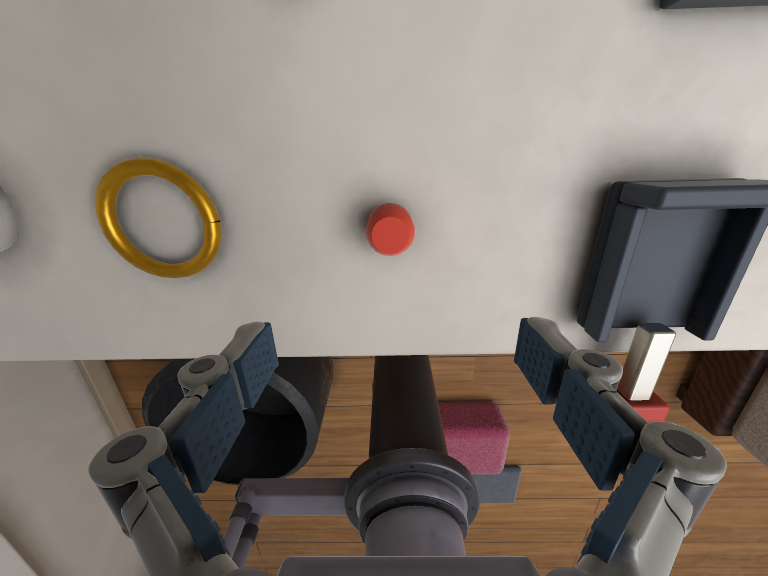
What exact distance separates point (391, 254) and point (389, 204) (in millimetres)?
50

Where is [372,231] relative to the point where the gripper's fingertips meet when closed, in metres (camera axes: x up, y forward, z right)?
(0.074, 0.139, -0.015)

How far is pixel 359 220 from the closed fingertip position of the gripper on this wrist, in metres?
0.202

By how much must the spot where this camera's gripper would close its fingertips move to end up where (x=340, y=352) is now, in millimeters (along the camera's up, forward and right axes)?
(-56, 242, -58)

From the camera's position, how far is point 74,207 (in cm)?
31.3

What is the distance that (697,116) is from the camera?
275mm

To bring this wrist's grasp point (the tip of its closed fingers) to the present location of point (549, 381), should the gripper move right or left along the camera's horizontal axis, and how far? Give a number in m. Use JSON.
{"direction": "right", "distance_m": 0.054}

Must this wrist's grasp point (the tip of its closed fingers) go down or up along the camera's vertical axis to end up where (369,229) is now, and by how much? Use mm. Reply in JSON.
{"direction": "up", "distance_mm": 76}

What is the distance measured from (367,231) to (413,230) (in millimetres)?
42

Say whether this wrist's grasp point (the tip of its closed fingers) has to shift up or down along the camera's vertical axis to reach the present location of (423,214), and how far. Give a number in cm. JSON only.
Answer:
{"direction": "up", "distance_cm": 9.7}

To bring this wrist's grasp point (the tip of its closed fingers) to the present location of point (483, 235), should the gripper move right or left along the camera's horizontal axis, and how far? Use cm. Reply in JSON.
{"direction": "right", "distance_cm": 9.8}

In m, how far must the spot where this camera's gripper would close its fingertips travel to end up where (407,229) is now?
0.158

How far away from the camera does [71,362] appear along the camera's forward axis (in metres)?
1.289

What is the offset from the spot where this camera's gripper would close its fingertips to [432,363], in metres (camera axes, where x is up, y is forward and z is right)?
(-0.316, 1.258, 0.213)

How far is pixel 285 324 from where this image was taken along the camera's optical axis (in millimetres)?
365

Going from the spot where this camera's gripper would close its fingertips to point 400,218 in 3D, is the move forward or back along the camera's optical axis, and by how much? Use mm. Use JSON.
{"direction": "forward", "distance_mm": 136}

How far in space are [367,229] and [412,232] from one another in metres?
0.041

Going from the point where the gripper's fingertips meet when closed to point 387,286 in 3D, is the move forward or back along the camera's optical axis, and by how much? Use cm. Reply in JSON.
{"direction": "forward", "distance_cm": 20.6}

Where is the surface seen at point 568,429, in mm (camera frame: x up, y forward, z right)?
(-45, 98, 58)

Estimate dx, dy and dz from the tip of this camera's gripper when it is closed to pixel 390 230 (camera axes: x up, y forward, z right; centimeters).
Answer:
(7.5, 13.9, 0.1)
